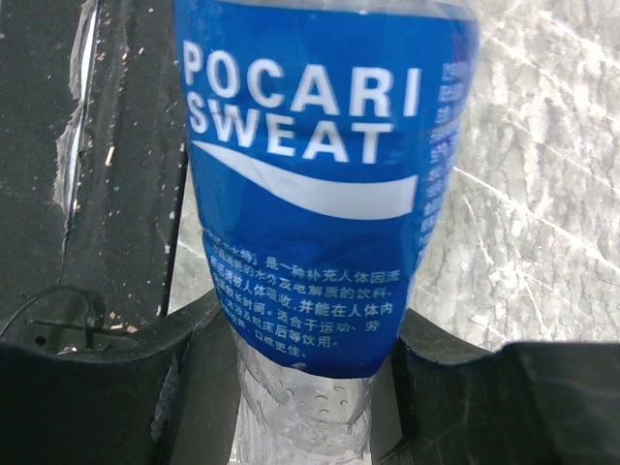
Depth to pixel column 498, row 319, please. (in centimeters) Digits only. 24
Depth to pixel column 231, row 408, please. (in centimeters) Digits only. 11
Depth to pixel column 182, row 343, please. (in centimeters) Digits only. 8
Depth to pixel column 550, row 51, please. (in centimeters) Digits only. 23
